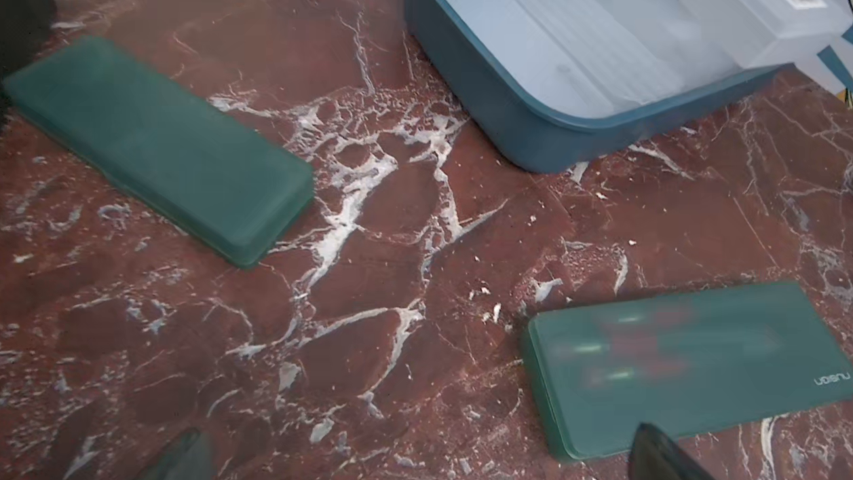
Operator: how far left-right is the dark green case at (171, 151) relative to the hand
Report lengths in inches. Round it. Say it as you would aloud.
Robot: six inches left
Operator: The dark green case at (171, 151): still ahead of the fingertips after they advance 10 inches in the direction they face? Answer yes or no.
Robot: no
